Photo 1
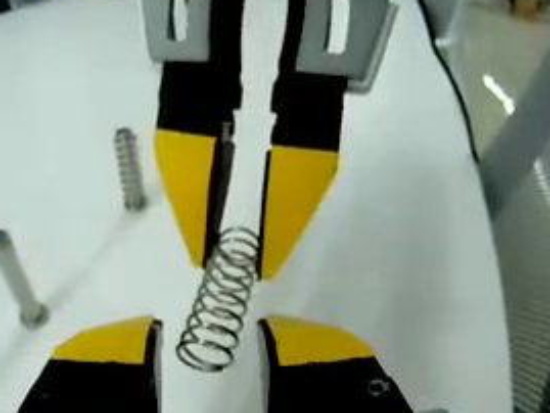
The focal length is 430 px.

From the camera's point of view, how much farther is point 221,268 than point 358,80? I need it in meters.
0.023

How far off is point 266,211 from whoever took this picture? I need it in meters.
0.134

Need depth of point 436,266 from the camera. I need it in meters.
0.248

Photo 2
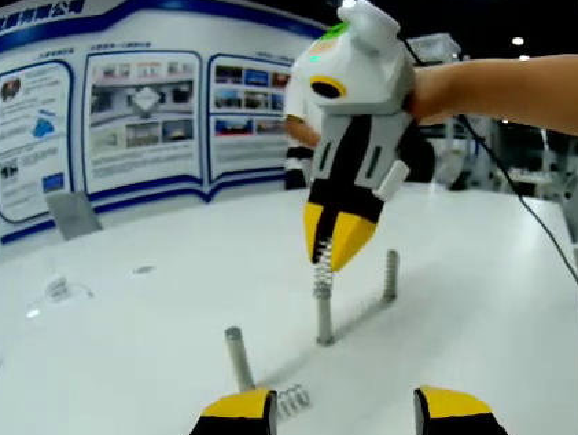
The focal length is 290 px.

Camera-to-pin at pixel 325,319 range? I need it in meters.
0.237

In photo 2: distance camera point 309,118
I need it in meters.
1.384

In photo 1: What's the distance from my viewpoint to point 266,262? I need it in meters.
0.140

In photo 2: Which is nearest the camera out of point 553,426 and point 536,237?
point 553,426

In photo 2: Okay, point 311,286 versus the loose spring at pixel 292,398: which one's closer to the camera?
loose spring at pixel 292,398

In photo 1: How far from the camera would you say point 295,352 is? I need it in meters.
0.095

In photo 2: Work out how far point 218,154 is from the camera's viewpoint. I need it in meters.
2.332

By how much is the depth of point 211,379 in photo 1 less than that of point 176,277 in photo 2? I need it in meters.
0.242

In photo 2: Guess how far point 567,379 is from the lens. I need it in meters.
0.127

